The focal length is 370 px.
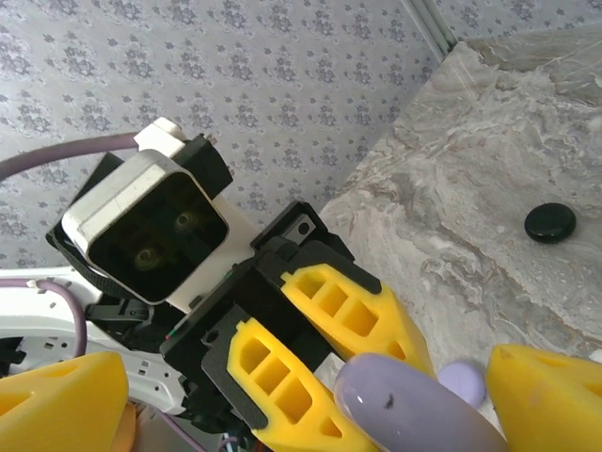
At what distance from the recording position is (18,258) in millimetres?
624

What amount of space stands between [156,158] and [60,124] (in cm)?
59.9

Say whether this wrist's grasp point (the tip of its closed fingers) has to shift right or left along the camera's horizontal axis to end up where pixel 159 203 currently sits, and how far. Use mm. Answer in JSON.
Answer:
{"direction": "left", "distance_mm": 48}

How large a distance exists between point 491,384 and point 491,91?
63.7cm

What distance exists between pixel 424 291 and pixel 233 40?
1.755 ft

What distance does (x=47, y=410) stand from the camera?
0.219ft

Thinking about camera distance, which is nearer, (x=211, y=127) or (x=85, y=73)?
(x=85, y=73)

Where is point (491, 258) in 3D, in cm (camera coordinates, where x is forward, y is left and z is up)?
(44.7, -23.1, -3.9)

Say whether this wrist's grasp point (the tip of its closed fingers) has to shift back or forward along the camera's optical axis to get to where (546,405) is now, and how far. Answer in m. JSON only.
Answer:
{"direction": "back", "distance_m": 0.020}

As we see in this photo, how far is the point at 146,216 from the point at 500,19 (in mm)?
781

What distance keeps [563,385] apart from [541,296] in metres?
0.38

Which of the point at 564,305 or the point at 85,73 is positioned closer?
the point at 564,305

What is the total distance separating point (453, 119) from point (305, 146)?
0.30m

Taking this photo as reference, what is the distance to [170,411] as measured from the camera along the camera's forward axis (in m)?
0.46

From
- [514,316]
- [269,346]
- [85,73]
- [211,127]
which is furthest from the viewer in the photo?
[211,127]

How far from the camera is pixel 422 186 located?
1.965 feet

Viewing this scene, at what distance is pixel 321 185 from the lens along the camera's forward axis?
2.720 ft

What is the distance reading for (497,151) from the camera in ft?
1.74

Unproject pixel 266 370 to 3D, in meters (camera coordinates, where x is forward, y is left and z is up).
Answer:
(0.123, 0.012, -0.048)

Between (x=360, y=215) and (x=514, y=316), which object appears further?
(x=360, y=215)

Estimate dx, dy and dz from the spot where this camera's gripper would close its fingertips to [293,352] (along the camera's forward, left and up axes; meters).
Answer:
(0.080, 0.005, -0.024)

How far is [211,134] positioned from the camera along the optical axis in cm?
69.0

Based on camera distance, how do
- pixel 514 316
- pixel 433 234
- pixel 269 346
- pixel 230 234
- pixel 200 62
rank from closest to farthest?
1. pixel 269 346
2. pixel 230 234
3. pixel 514 316
4. pixel 433 234
5. pixel 200 62

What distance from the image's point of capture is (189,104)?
26.11 inches

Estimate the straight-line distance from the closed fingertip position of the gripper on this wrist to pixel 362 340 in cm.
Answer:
3.1

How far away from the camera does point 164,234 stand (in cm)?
12.5

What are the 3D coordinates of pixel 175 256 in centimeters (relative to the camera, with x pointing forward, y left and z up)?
(13.2, 4.6, -1.1)
